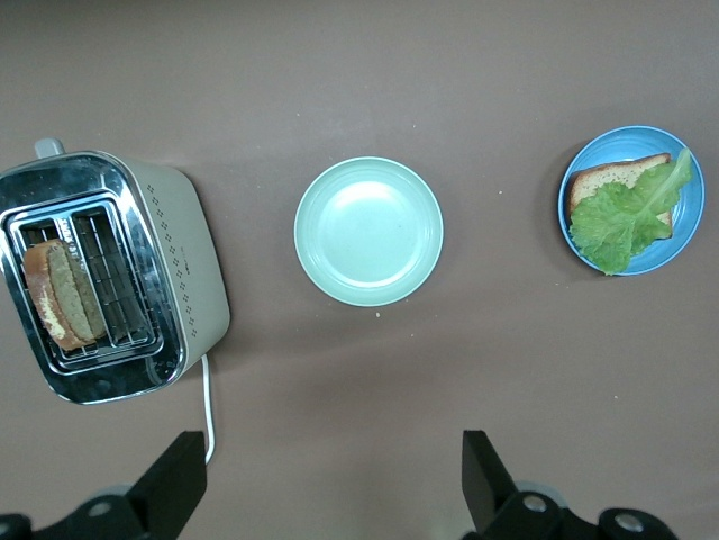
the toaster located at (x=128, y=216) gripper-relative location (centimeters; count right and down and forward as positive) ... [-21.7, -9.6, 26.3]
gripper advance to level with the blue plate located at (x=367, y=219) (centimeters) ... 43.8
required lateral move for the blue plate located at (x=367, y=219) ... right
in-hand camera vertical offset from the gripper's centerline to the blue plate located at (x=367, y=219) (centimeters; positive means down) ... -9.8
